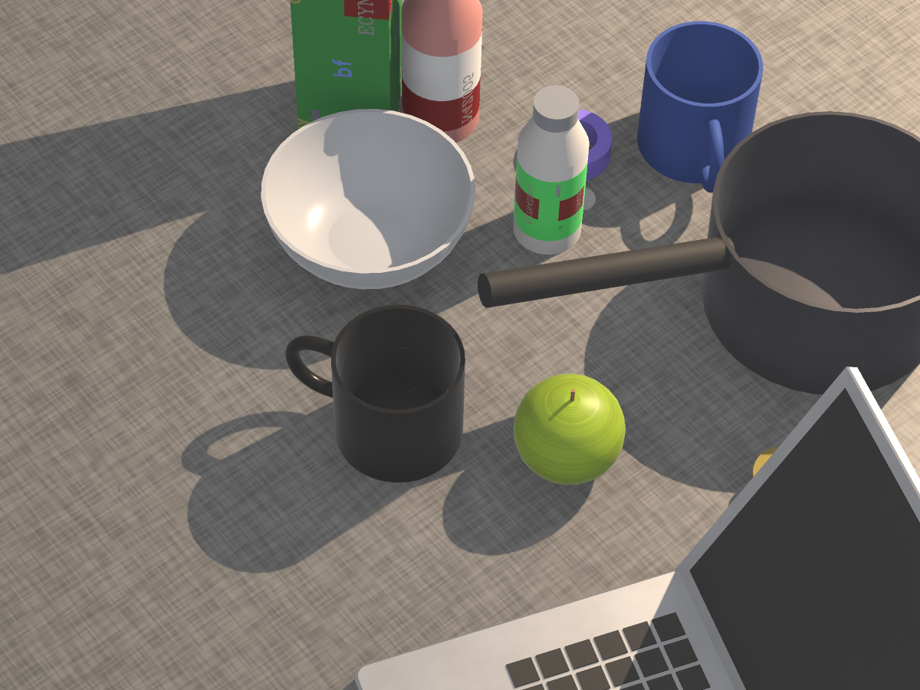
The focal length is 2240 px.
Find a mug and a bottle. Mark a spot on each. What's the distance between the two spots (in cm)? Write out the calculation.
Mug: at (392, 377), depth ≈ 148.7 cm
Bottle: at (550, 173), depth ≈ 148.6 cm
Difference in the image plane ≈ 17.1 cm
Depth difference = 148.7 - 148.6 = 0.1 cm
Distance = sqrt(difference in the image plane^2 + depth difference^2) = sqrt(17.1^2 + 0.1^2) = 17.1 cm
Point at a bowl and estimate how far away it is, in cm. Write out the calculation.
Position in the image: (368, 197)
Edges: (261, 198), (474, 198)
Span in the image = 474 - 261 = 213 px
Physical span ≈ 14.4 cm
Depth = focal length * physical span / span in the image = 2240 * 14.4 / 213 = 151.4 cm
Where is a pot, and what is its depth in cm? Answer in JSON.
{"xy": [803, 238], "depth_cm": 156.3}
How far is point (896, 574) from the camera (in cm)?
123.2
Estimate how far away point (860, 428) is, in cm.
125.9
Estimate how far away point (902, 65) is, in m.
1.667
